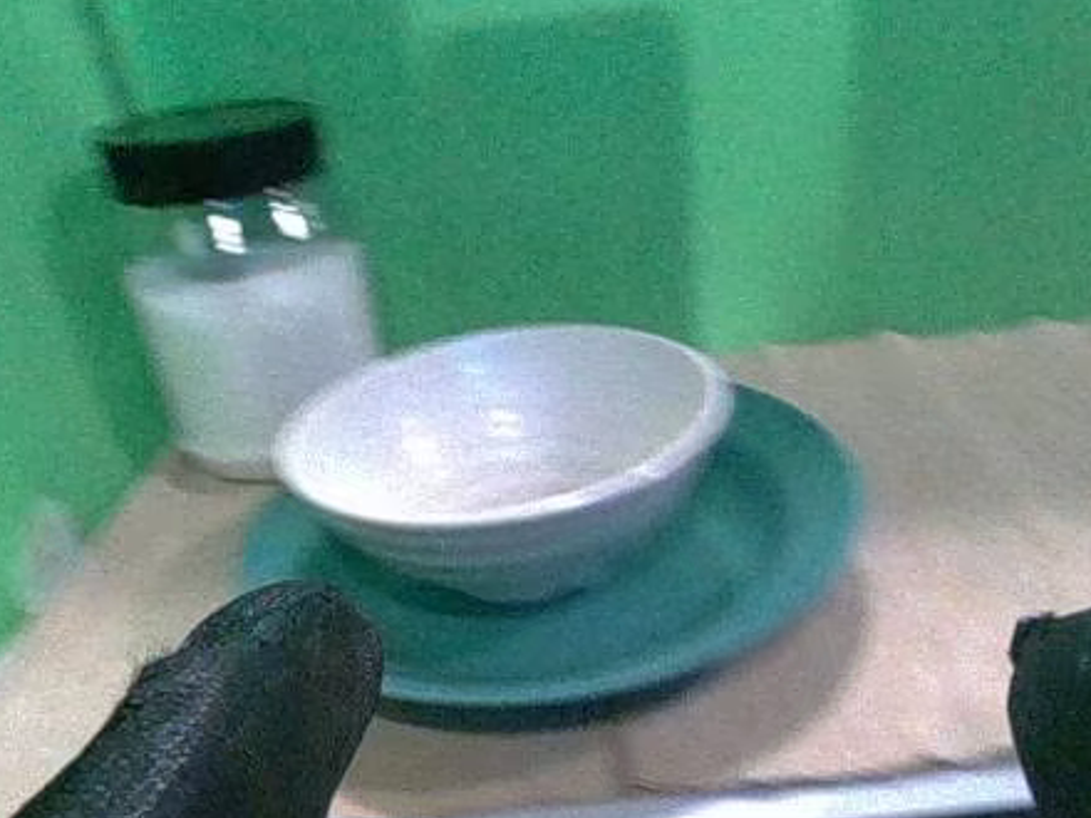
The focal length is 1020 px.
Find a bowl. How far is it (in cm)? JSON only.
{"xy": [497, 464], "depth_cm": 39.2}
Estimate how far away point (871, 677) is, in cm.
32.0
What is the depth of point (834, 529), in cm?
34.7
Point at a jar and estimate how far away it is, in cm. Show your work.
Pixel: (244, 291)
Edges: (135, 309), (362, 267)
Apparent size = √((362 - 135)² + (309 - 267)²) = 231 px
Real size ≈ 9.4 cm
Depth = focal length · real size / apparent size = 1020 · 9.4 / 231 = 41.5 cm
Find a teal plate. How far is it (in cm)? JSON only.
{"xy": [752, 551], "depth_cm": 37.0}
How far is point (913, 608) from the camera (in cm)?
34.8
